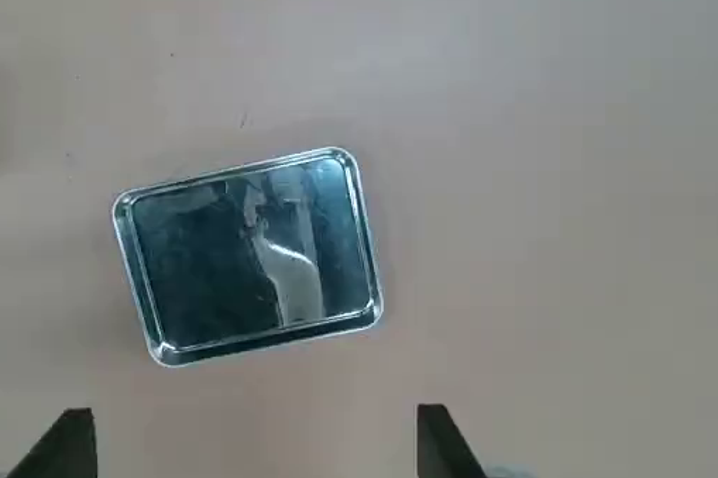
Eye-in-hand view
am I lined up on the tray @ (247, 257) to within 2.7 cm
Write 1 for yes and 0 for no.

0

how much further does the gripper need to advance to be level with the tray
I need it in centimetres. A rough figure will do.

around 44 cm

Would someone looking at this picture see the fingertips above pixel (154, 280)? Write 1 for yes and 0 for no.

0

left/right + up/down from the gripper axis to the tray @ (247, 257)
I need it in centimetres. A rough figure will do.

4 cm to the left, 4 cm down

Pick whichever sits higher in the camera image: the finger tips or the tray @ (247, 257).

the tray @ (247, 257)

